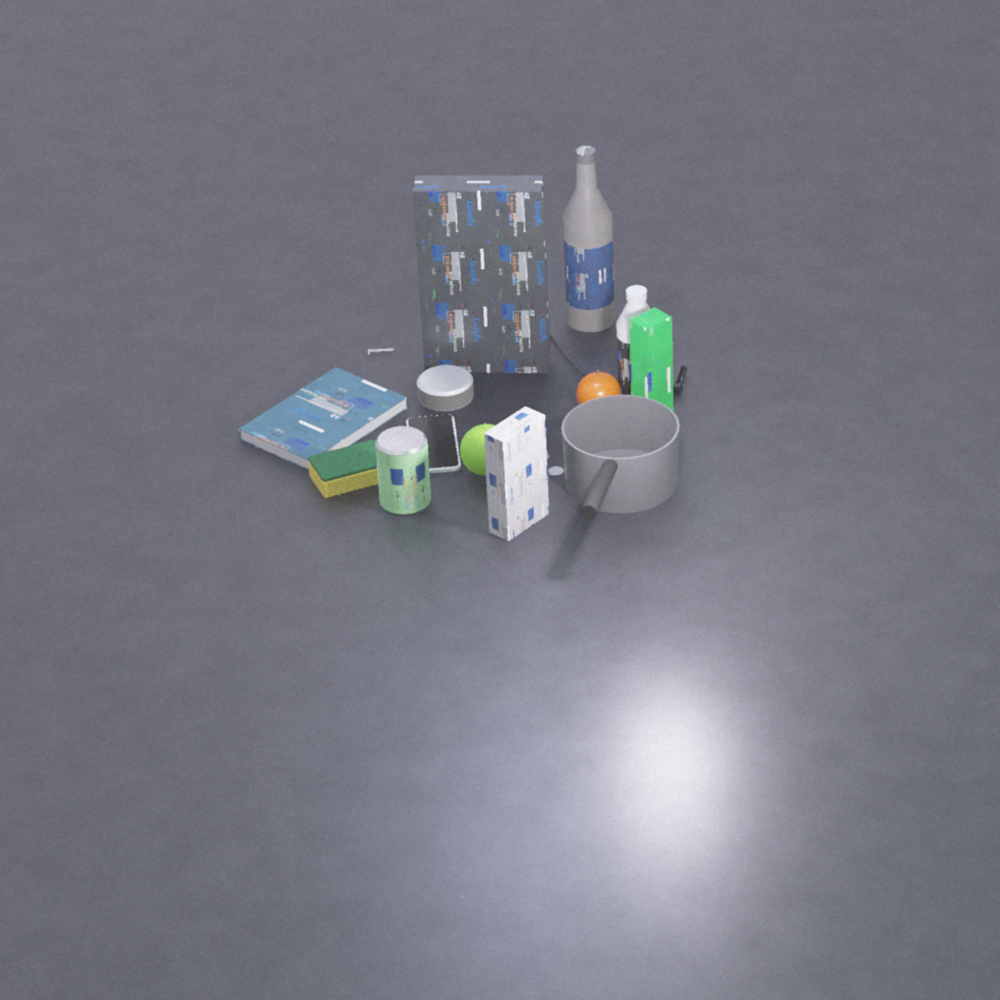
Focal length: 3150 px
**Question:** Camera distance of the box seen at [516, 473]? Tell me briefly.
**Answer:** About 4.43 meters from the camera.

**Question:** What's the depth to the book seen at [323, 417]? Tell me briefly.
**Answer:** Close to 4.74 meters.

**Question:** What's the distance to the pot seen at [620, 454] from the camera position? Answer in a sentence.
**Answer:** It's about 4.64 meters away.

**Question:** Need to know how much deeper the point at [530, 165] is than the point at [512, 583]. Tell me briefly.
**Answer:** 1.01 meters behind.

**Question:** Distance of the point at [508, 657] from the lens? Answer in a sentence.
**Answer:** The camera is 4.25 meters from the point at [508, 657].

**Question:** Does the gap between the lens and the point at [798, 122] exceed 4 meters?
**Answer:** Yes

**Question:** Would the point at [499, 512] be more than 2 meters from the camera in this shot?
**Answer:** Yes

